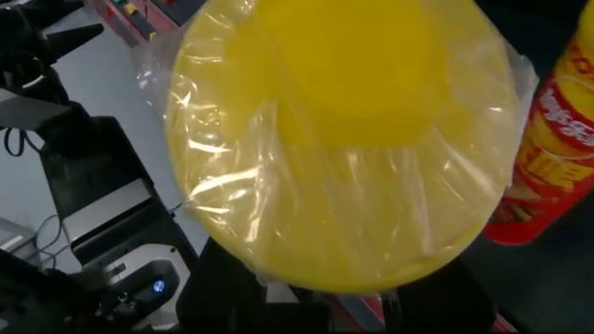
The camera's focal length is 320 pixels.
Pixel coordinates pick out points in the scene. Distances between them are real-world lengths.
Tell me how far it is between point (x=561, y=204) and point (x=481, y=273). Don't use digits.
Ten centimetres

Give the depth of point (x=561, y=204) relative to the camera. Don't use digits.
Twenty-one centimetres

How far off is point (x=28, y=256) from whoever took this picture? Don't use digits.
One hundred forty-eight centimetres

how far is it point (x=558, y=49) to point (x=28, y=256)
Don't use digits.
Two hundred one centimetres

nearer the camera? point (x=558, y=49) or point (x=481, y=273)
Point (x=481, y=273)

